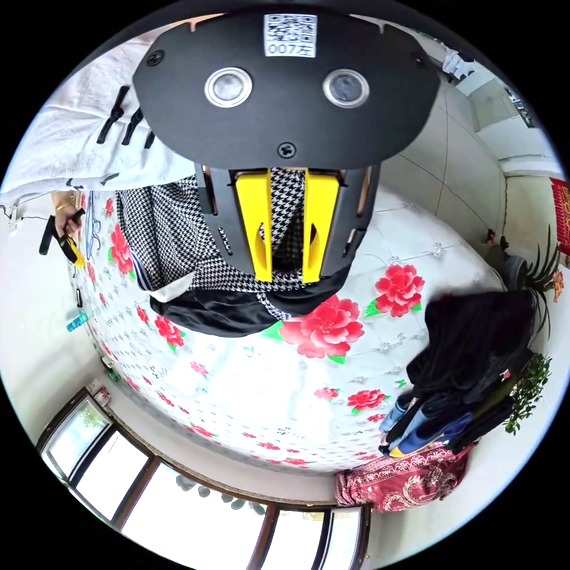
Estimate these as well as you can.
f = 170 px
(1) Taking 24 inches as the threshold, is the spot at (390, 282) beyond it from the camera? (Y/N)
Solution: N
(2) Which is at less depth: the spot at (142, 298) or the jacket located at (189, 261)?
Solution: the jacket located at (189, 261)
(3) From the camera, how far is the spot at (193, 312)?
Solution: 14.6 inches
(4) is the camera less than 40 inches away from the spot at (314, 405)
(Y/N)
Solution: Y
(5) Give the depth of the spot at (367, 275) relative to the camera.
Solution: 12.3 inches
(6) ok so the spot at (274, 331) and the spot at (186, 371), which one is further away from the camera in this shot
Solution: the spot at (186, 371)
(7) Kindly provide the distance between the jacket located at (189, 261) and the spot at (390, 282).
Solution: 17.8 inches
